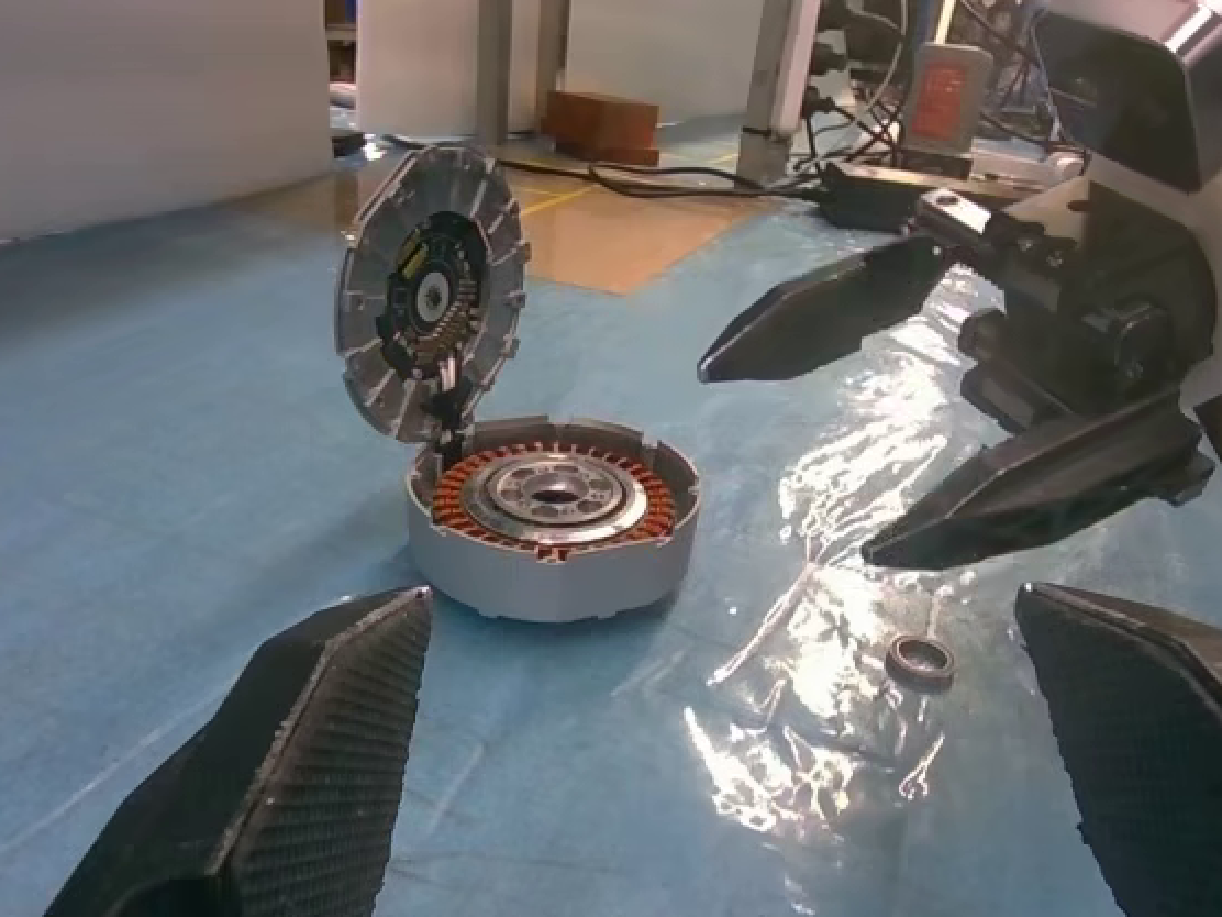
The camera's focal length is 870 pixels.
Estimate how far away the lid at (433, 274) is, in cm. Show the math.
Physical span ≈ 9.0 cm
Edges: (405, 441), (455, 148)
Span in pixels = √((455 - 405)² + (441 - 148)²) = 297 px
Depth = focal length · physical span / span in pixels = 870 · 9.0 / 297 = 26.4 cm
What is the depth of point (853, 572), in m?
0.303
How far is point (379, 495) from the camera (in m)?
0.318
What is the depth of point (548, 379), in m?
0.429
